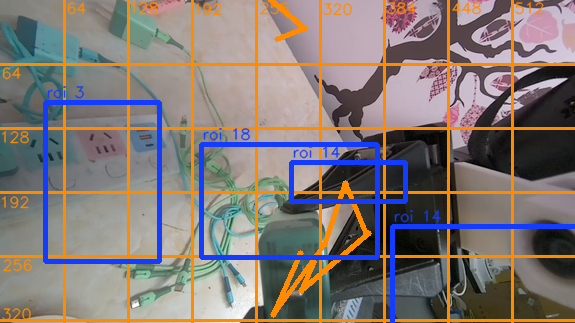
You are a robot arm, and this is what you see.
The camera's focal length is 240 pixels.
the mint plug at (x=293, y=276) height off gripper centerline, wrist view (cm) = up 1.8
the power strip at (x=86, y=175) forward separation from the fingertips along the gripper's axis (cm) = 15.4
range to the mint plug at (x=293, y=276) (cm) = 9.1
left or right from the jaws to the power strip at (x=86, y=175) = left
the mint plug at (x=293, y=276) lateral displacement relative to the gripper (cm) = left 0.9
